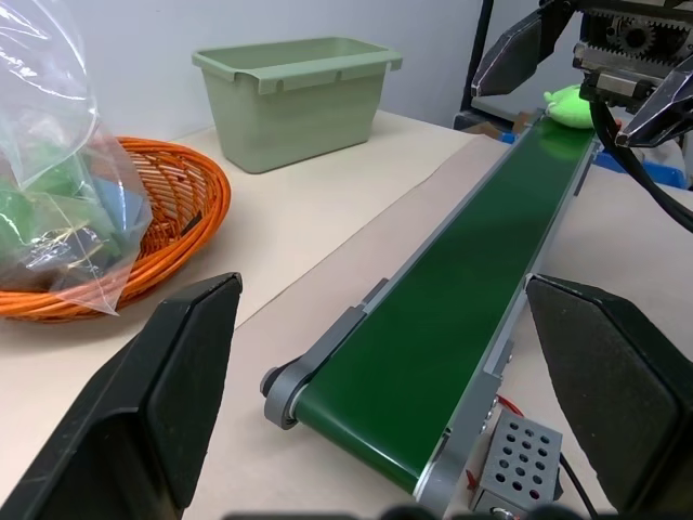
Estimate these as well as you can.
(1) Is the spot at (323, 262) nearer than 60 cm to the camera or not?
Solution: Yes
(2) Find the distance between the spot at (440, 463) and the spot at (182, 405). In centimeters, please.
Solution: Approx. 17.7 cm
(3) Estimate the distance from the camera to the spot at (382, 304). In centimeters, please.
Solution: Approx. 30.3 cm
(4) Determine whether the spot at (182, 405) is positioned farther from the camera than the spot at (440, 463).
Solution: No
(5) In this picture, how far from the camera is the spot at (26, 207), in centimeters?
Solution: Approx. 28.7 cm
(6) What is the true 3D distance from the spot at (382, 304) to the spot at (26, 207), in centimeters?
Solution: Approx. 25.3 cm
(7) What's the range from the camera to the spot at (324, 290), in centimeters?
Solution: Approx. 40.4 cm
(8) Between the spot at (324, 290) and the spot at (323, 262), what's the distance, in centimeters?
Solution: Approx. 4.3 cm
